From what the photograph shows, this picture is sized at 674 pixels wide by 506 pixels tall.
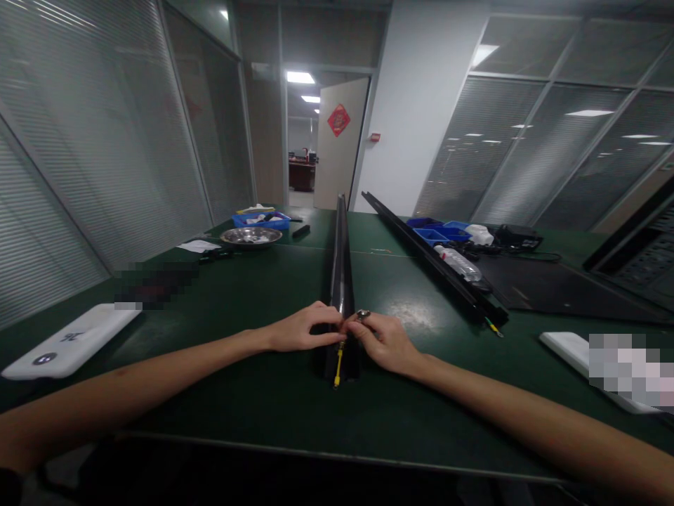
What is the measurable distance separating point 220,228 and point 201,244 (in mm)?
191

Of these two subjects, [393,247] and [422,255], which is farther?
[393,247]

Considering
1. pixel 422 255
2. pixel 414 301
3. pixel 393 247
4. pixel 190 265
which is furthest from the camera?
pixel 393 247

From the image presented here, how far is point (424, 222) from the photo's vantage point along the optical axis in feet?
3.366

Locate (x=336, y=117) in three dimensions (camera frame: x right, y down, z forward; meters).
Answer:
(-0.004, -2.344, 2.820)

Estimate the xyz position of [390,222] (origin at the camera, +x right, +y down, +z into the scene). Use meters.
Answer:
(0.267, -0.198, 1.076)

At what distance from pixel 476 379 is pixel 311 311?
25.5cm

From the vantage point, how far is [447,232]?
93.9cm

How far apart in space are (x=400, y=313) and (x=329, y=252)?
34.5cm

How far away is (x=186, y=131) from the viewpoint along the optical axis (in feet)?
5.865

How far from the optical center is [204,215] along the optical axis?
229.1 centimetres

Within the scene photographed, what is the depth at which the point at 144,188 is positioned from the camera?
1638 millimetres

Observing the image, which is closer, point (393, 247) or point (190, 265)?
point (190, 265)

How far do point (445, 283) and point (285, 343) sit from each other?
0.465 metres

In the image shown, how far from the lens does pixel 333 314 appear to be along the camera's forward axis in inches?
14.39

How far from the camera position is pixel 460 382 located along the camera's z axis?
0.283 metres

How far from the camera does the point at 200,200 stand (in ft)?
7.157

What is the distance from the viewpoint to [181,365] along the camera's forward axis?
26.9 cm

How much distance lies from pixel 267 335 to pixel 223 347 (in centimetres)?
6.0

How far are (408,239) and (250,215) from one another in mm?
645

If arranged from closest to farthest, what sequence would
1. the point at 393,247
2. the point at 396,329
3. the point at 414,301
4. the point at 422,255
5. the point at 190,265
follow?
the point at 396,329, the point at 414,301, the point at 190,265, the point at 422,255, the point at 393,247

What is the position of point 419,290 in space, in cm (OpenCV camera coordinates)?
(22.2, 13.2, 58.4)

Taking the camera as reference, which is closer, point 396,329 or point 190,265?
point 396,329
